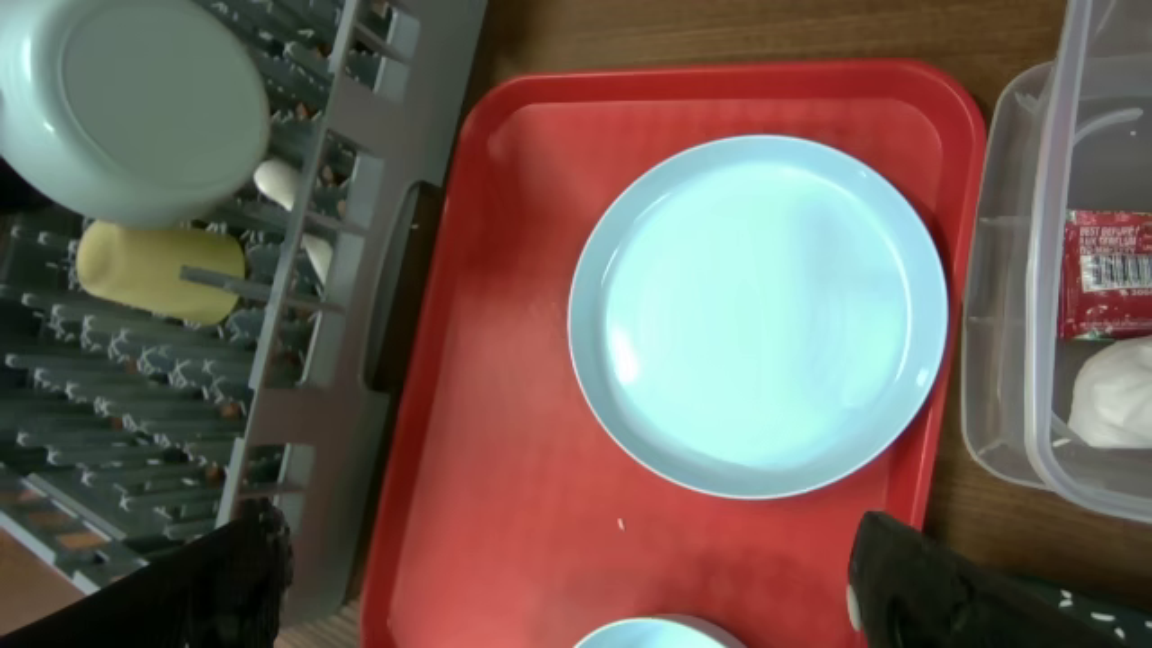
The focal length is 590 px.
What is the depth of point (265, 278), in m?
0.456
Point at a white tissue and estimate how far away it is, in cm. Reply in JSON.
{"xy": [1120, 395], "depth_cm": 21.4}
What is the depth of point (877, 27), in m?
0.304
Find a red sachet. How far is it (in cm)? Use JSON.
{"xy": [1115, 270], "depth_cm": 23.3}
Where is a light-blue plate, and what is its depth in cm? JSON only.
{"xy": [756, 314], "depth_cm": 30.6}
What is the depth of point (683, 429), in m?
0.313
